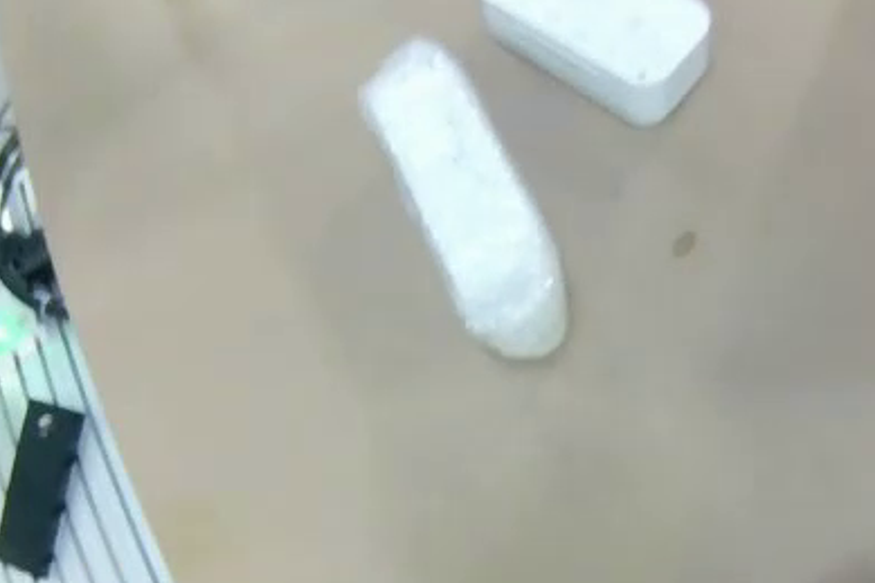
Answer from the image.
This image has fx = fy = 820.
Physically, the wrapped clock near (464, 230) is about 183 millimeters in length.
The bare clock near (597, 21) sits 425 millimeters from the camera.
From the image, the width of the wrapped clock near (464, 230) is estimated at 53 millimeters.
